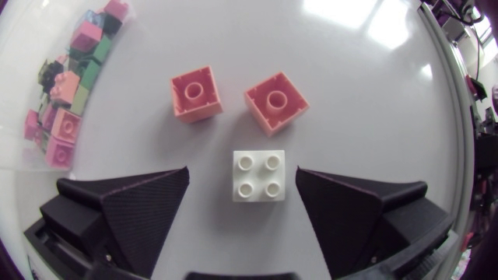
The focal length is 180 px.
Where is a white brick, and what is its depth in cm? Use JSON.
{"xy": [258, 175], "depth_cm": 10.1}
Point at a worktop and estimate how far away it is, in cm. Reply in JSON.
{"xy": [373, 92], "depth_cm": 13.1}
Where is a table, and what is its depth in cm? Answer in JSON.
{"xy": [373, 117], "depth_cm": 12.5}
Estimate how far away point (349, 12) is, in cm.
16.1
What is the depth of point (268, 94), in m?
0.117
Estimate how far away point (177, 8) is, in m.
0.175
